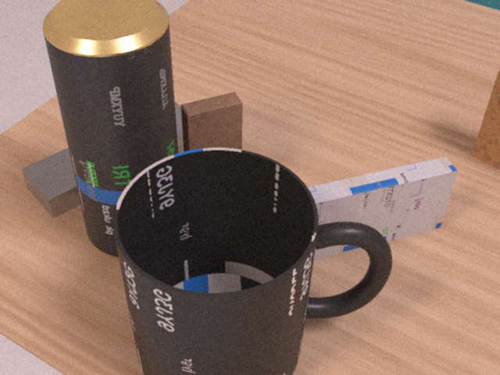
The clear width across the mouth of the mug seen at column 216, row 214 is 0.078 m.
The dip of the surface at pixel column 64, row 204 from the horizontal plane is 90°.
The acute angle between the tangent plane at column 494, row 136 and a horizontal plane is 90°.
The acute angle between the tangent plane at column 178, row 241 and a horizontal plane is 89°.
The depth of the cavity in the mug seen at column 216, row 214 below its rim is 0.084 m.
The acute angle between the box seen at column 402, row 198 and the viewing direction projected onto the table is 71°.
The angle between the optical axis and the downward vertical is 46°.
